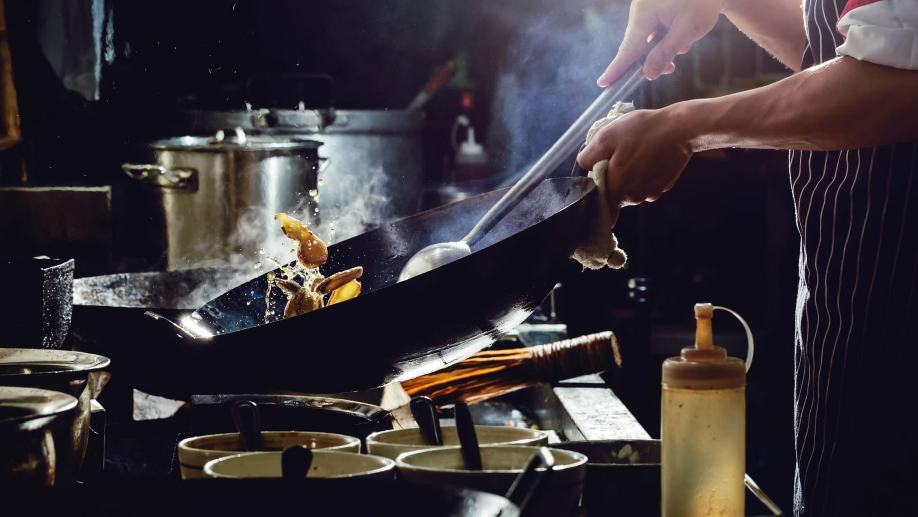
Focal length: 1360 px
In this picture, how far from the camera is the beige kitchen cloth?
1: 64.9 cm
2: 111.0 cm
2
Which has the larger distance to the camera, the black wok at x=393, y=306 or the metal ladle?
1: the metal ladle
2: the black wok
1
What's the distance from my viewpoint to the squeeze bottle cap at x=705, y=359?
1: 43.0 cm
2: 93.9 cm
2
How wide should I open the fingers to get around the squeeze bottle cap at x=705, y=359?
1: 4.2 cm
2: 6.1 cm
2
